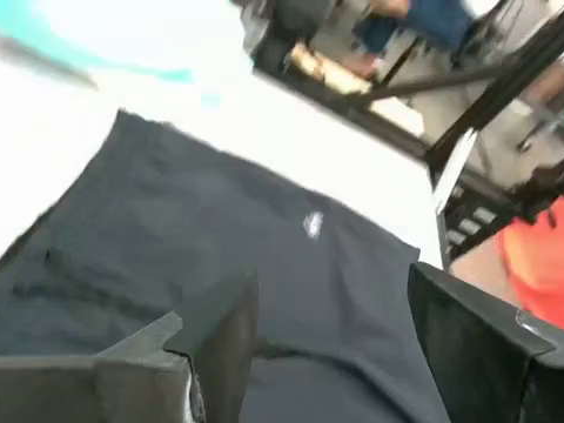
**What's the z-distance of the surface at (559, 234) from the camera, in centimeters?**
224.2 cm.

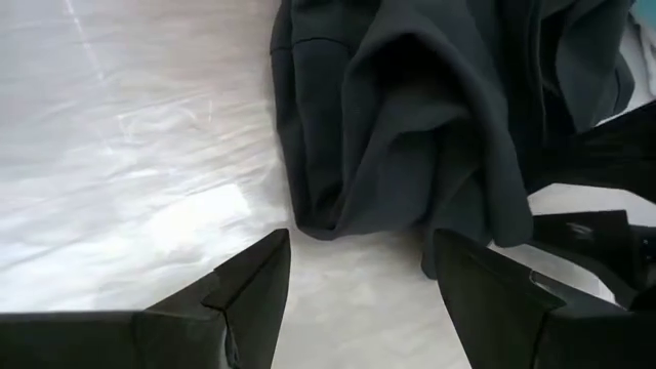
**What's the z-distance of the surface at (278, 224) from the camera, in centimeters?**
18.7 cm.

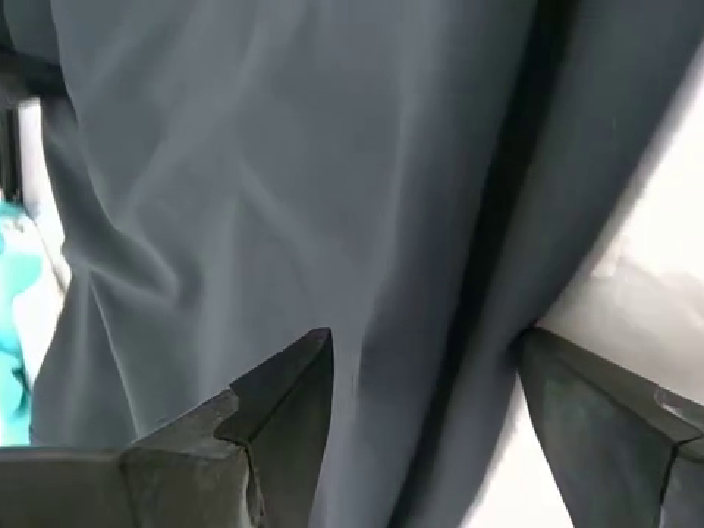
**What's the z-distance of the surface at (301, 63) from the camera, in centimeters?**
14.5 cm.

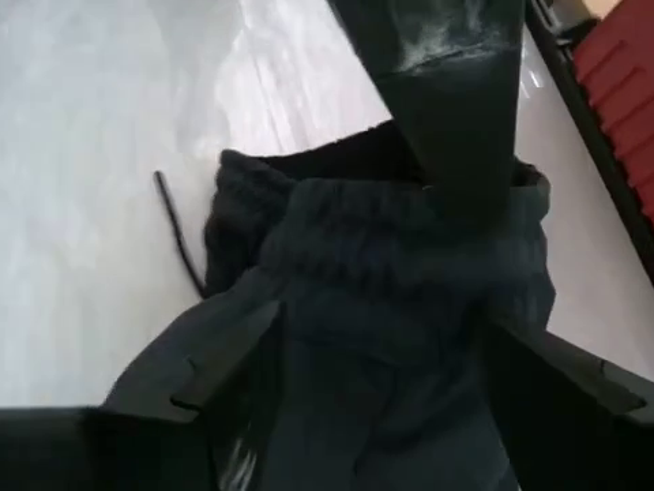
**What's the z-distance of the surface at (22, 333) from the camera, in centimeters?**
28.3 cm.

